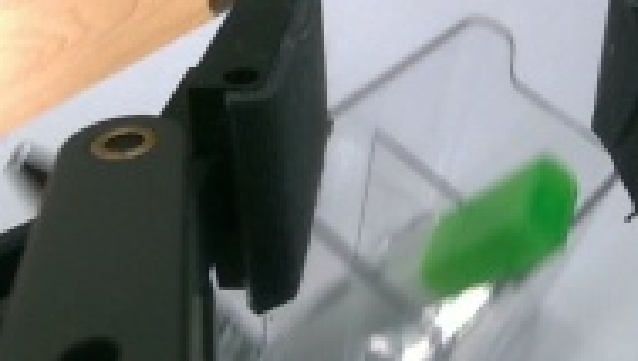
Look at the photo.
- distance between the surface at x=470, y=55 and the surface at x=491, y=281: 8 cm.
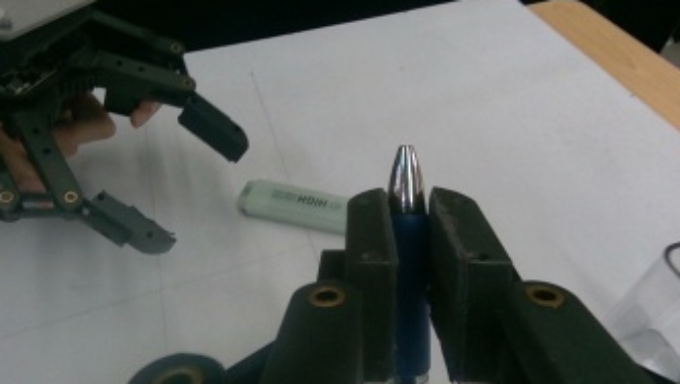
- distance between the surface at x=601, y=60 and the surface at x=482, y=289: 46 cm.
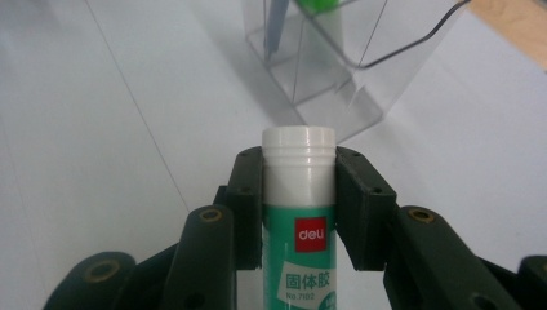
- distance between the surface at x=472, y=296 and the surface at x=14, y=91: 30 cm.
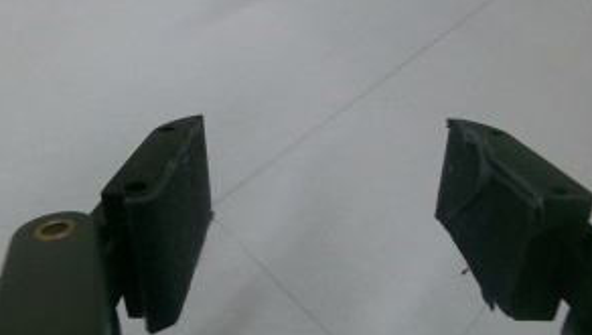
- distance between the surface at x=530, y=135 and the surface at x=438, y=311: 10 cm.
